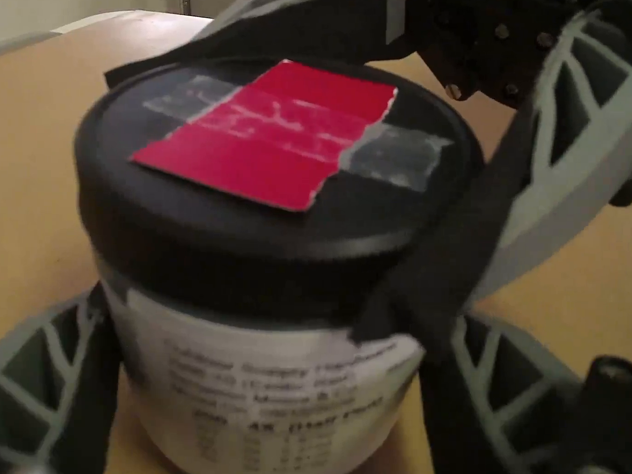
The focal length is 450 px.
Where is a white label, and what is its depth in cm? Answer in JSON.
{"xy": [253, 409], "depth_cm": 7.5}
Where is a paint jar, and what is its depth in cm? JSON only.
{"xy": [236, 296], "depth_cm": 6.2}
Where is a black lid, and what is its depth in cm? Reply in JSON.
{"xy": [195, 245], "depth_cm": 5.9}
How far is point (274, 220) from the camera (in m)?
0.062
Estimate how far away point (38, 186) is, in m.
0.192
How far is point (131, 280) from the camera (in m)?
0.070
